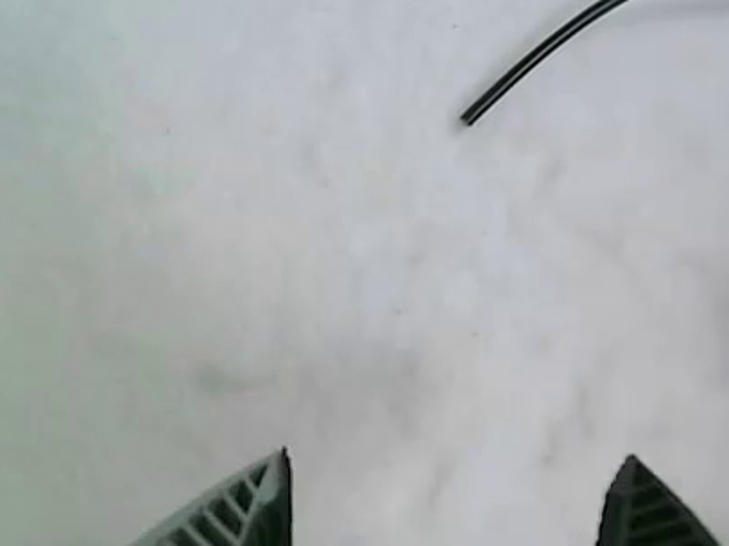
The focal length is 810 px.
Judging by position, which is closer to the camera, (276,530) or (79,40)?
(276,530)

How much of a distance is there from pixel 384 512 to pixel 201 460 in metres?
0.037

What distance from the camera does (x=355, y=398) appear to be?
0.516 feet

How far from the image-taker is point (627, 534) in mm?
113

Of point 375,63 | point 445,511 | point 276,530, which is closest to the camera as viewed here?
point 276,530

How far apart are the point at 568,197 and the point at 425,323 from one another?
38mm

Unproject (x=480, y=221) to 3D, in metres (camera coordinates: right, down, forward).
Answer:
(0.023, -0.010, 0.165)

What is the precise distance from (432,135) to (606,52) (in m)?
0.039

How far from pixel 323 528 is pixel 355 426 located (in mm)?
20

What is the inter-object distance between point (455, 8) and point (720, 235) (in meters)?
0.071

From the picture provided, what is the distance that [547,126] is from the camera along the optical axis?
0.170 m

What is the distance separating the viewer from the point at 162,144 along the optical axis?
17.0cm

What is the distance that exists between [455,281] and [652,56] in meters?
0.062

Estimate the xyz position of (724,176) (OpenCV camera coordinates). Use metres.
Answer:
(0.071, -0.019, 0.167)

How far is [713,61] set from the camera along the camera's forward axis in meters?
0.173

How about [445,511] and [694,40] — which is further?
[694,40]

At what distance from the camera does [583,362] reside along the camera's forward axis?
158 millimetres

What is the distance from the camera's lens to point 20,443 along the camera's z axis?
0.513 feet

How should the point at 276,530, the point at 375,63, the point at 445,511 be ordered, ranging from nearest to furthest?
the point at 276,530
the point at 445,511
the point at 375,63

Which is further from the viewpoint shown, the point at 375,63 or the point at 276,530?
the point at 375,63

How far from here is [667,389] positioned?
0.157 meters

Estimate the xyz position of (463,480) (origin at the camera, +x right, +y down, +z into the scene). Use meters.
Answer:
(0.019, 0.039, 0.154)

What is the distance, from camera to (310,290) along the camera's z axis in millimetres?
162
